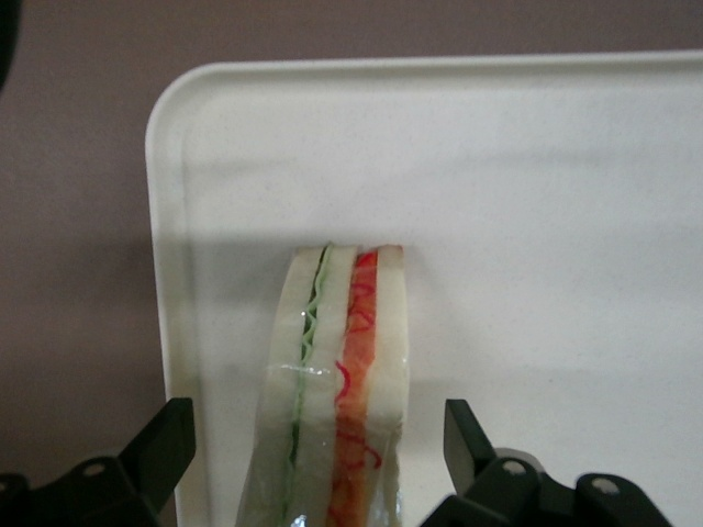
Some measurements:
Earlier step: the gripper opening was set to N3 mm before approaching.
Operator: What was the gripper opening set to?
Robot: N3 mm
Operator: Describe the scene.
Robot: A sandwich in clear plastic wrap lies on a white tray with rounded corners. The tray rests on a brownish surface, and two black gripper fingers reach in from the bottom of the view.
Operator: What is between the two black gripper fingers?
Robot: A wrapped sandwich
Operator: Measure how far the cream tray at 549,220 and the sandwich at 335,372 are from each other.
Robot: About 118 mm.
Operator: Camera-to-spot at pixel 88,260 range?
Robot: About 198 mm.
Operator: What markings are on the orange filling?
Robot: Red squiggly lines
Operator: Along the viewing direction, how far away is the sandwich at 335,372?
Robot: About 128 mm.
